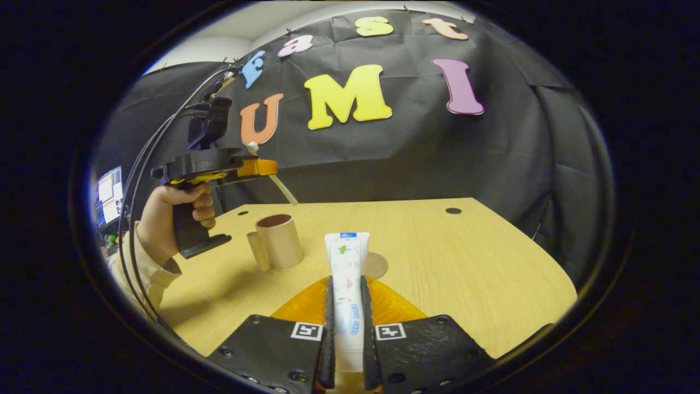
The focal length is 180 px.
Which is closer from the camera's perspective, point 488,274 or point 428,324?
point 428,324

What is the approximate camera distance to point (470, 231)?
0.325 m

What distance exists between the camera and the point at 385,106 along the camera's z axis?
539 mm

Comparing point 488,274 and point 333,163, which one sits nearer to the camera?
point 488,274

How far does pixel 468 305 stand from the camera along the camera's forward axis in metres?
0.147

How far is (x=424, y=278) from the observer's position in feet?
0.729

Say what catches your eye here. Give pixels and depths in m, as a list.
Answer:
- toothpaste (346, 273): 0.130 m

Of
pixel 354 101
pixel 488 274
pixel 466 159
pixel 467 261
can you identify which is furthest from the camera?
pixel 354 101

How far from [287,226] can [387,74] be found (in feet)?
2.302

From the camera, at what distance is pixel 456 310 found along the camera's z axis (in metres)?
0.145

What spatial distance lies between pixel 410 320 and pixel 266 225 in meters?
0.300

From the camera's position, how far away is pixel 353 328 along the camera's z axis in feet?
0.256

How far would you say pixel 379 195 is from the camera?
63.3 centimetres

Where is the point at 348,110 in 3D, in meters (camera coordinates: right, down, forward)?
(-0.013, -0.392, 0.581)

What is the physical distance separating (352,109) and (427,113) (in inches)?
10.85

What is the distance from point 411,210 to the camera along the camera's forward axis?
1.628ft

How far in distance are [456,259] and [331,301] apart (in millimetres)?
246

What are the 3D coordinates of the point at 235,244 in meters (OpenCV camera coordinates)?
(-0.303, 0.128, 0.371)
